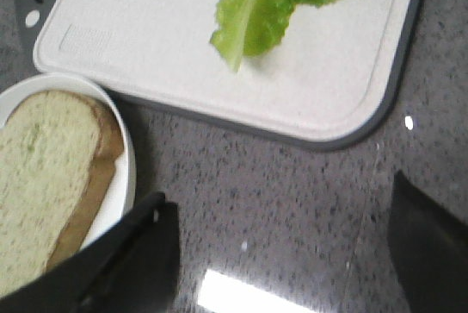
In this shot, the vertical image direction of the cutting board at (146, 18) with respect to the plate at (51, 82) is up.
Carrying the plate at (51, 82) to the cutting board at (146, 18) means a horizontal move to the right in the frame.
